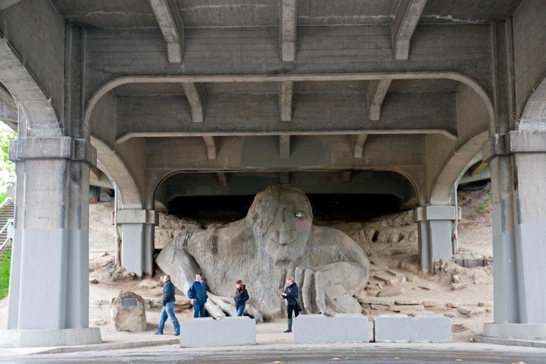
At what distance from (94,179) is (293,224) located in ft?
42.7

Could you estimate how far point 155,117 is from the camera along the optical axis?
1861 cm

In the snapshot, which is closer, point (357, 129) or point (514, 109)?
point (514, 109)

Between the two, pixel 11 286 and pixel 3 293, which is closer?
pixel 11 286

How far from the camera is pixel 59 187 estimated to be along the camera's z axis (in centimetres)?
1316

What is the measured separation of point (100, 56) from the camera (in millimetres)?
14195

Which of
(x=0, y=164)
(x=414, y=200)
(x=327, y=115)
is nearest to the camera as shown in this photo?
(x=327, y=115)

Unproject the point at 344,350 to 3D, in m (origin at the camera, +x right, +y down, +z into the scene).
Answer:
(1.15, 2.70, 10.58)

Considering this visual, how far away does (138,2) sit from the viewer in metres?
13.2

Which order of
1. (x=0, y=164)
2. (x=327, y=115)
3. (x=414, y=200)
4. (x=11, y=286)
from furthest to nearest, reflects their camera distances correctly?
(x=0, y=164)
(x=414, y=200)
(x=327, y=115)
(x=11, y=286)

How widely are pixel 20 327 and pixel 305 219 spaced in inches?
324

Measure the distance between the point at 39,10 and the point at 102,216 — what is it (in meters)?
20.6

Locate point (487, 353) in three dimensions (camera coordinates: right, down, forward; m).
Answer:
(3.39, 2.70, 10.44)

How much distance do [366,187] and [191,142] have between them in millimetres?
7708

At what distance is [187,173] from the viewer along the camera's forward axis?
1038 inches

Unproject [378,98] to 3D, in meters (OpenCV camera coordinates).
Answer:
(2.78, -2.20, 17.42)

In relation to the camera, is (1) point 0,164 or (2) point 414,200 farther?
(1) point 0,164

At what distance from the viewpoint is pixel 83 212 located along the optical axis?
1370cm

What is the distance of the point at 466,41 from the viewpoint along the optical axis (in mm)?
14047

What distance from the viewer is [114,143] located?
59.8 feet

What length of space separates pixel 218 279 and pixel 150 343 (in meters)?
5.50

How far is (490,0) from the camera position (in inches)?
514

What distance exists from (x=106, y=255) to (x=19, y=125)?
41.5 feet
